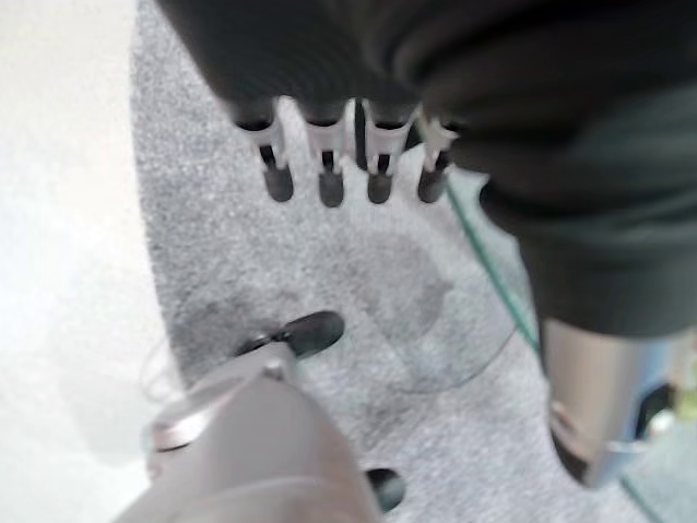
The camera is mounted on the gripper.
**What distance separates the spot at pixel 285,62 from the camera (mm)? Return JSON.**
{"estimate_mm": 70}

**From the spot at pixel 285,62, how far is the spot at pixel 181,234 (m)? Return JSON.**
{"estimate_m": 0.611}

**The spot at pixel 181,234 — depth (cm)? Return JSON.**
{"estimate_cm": 61.1}

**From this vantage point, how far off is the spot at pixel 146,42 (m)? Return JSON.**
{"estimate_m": 0.658}

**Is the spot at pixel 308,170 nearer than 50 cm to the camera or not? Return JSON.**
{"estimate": false}

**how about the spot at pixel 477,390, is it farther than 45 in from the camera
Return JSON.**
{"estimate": false}

